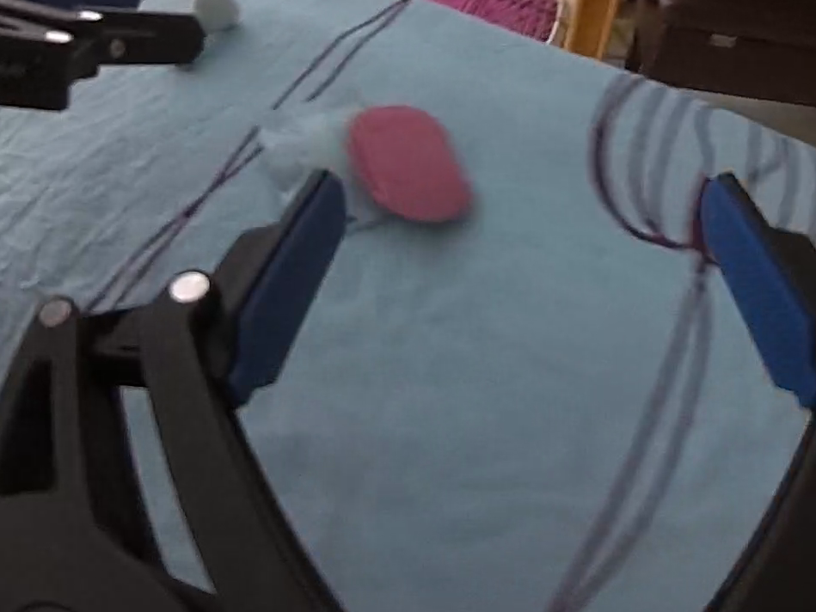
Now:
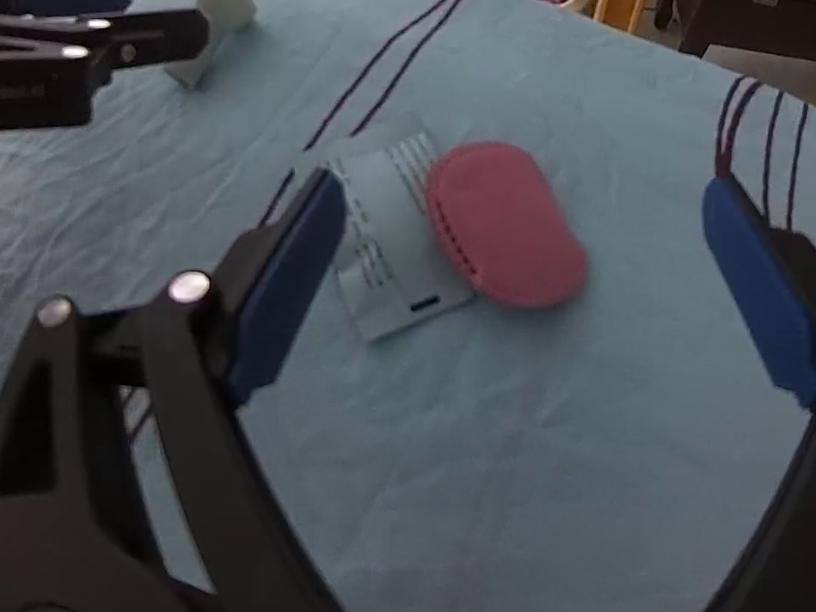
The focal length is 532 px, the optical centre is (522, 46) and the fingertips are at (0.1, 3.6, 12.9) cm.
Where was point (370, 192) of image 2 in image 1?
[311, 138]
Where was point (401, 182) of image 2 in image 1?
[336, 134]
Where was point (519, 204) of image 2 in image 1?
[421, 149]
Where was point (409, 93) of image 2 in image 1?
[351, 75]
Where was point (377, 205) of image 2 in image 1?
[315, 148]
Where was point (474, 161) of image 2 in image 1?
[389, 117]
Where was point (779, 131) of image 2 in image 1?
[658, 114]
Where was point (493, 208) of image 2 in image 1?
[400, 151]
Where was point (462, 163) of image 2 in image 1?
[379, 118]
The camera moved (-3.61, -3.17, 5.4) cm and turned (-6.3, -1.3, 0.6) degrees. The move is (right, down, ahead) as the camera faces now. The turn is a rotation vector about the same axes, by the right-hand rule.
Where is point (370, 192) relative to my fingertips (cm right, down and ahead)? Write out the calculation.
In image 1: (311, 138)
Lens distortion: small
Without the rotation = (311, 138) rotated by (6.3, 1.3, -0.6) degrees = (328, 80)
Disparity in y = 80 - 192 = -112 px
Pixels from centre = 80 - 46 = 34 px
Depth = (focal length * move down - pixels from centre * move ahead) / disparity = (532 * (-3.17) - 34 * 5.4) / (-112) = (-1686.44 - 183.6) / (-112) = -1870.04 / (-112) = 16.7 cm
Right of the camera ≈ -5.1 cm
Down from the camera ≈ 4.8 cm
From the fingertips = (right, down, depth) - fingertips = (-5.1, 4.8, 16.7) - (0.1, 3.6, 12.9) = (-5.2, 1.2, 3.8) cm
Between the fingers? no
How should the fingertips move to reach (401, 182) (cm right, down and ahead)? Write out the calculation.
In image 1: (336, 134)
Lens distortion: small
Without the rotation = (336, 134) rotated by (6.3, 1.3, -0.6) degrees = (352, 76)
Disparity in y = 76 - 182 = -106 px
Pixels from centre = 76 - 46 = 30 px
Depth = (focal length * move down - pixels from centre * move ahead) / disparity = (532 * (-3.17) - 30 * 5.4) / (-106) = (-1686.44 - 162) / (-106) = -1848.44 / (-106) = 17.4 cm
Right of the camera ≈ -4.2 cm
Down from the camera ≈ 4.7 cm
From the fingertips = (right, down, depth) - fingertips = (-4.2, 4.7, 17.4) - (0.1, 3.6, 12.9) = (-4.3, 1.1, 4.5) cm
Between the fingers? no
